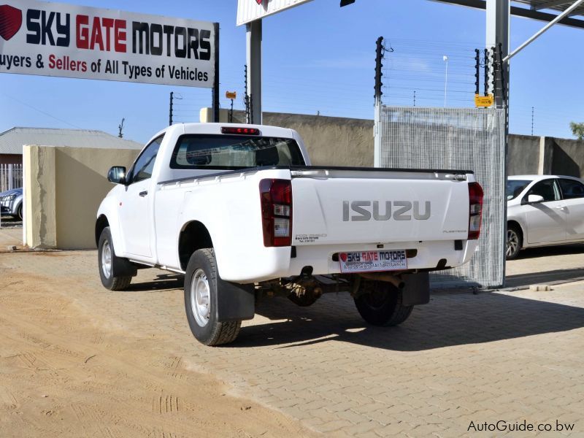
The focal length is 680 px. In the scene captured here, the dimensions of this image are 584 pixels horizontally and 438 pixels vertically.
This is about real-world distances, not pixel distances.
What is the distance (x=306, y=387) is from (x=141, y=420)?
4.30 ft

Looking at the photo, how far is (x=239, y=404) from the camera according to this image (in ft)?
15.6

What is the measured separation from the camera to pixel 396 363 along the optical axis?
19.4ft

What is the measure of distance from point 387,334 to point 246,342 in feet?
4.93

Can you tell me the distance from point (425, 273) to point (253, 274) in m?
2.04

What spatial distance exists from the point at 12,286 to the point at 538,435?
7672 millimetres

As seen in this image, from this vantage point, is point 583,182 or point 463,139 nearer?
point 463,139

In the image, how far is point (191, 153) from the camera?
793cm

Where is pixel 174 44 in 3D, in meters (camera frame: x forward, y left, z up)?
(14.32, 2.47, 3.65)

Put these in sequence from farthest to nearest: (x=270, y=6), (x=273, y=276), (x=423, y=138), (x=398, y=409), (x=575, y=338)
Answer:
(x=270, y=6)
(x=423, y=138)
(x=575, y=338)
(x=273, y=276)
(x=398, y=409)

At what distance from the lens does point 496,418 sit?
4.55 metres

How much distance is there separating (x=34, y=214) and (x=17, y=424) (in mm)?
10156

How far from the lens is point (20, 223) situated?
21.2 meters

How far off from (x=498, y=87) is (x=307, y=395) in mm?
6502

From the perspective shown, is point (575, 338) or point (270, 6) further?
point (270, 6)

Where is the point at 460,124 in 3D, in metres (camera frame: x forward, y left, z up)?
(9.68, -2.38, 1.34)

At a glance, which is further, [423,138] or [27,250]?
[27,250]

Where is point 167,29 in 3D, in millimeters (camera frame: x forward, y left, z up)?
(14258, 2597, 3952)

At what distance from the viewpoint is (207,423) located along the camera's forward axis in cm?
440

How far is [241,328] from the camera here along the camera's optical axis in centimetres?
724

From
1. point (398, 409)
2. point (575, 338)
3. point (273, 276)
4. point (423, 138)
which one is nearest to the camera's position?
point (398, 409)

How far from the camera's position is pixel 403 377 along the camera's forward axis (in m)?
5.49

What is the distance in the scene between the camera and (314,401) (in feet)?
15.9
